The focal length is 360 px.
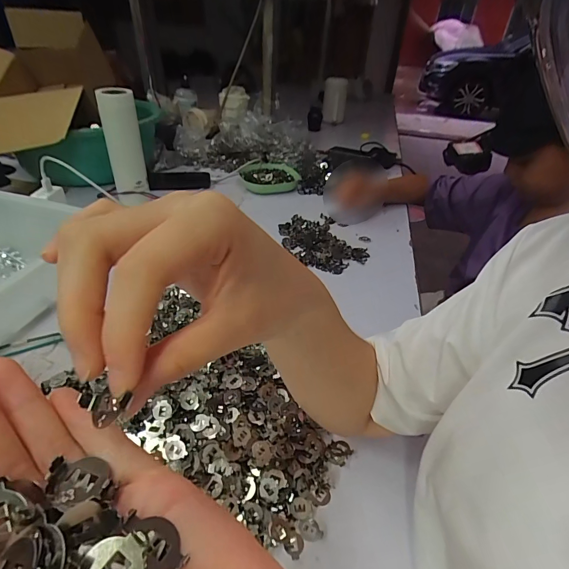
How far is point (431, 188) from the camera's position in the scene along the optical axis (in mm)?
856

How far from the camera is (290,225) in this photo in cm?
74.3

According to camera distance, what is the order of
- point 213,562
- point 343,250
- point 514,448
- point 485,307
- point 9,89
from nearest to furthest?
point 213,562
point 514,448
point 485,307
point 343,250
point 9,89

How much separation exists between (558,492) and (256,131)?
1.023m

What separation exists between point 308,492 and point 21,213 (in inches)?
22.49

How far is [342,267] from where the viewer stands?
24.77 inches

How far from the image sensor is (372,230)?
0.732 m

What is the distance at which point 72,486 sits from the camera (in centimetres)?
12.2

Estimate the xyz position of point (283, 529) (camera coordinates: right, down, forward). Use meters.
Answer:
(-0.001, 0.202, 0.300)

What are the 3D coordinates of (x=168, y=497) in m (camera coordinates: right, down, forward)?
(-0.040, 0.074, 0.126)

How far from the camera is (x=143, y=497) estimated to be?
125mm

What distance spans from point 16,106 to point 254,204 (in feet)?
1.907

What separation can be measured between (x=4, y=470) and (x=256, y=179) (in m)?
0.861

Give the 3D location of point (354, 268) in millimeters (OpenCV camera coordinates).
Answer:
(122, -29, 634)

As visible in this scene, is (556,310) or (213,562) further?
(556,310)

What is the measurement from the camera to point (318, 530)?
0.988 feet

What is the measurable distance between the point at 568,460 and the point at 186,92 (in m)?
1.327

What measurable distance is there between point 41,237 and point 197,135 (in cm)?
62.6

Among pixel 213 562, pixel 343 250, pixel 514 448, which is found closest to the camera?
pixel 213 562

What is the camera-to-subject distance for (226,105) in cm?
113.8

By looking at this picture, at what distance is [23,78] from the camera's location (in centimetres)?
85.8

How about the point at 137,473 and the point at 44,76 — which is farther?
the point at 44,76

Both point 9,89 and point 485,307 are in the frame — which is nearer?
point 485,307
